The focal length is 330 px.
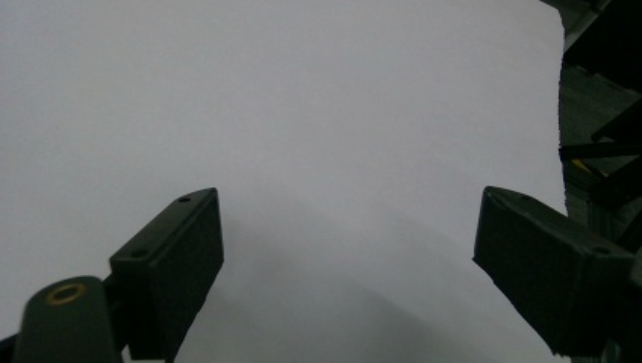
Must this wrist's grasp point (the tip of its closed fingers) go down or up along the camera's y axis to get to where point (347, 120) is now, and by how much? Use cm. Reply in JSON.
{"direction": "up", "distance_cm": 3.9}

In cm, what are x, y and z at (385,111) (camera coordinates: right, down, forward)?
(3.7, -4.0, 18.9)

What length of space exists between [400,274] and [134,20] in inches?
7.68

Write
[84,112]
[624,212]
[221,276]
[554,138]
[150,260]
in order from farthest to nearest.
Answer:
1. [624,212]
2. [554,138]
3. [84,112]
4. [221,276]
5. [150,260]

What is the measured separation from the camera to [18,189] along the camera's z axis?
11.5 cm

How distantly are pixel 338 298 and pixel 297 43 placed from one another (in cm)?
16.0

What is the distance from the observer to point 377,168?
162 mm

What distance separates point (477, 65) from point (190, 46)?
20.0 centimetres

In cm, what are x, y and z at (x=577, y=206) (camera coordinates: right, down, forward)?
(100.8, 9.9, 128.0)

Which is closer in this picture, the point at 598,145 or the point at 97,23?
the point at 97,23

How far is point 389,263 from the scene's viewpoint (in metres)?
0.133

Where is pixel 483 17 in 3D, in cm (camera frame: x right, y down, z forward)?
(15.1, -15.1, 30.1)

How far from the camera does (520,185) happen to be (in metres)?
0.178

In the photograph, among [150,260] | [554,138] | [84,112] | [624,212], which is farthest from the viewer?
[624,212]

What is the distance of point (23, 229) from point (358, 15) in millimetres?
236

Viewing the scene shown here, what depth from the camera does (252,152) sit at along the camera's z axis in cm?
15.0

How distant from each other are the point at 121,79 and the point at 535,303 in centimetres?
18.3

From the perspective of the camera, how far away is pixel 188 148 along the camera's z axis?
0.143 meters

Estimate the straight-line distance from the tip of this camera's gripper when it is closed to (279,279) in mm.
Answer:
38

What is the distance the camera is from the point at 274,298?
11.5cm

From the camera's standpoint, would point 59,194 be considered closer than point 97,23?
Yes

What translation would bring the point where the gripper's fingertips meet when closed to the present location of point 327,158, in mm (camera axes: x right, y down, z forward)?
(-5, -18, 46)

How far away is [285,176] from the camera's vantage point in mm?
146

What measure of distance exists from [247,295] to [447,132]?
5.62 inches

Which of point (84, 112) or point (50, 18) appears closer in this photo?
point (84, 112)

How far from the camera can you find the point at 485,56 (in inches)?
10.07

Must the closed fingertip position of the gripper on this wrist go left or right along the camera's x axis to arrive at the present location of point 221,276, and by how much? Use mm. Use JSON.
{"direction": "left", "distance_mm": 43}
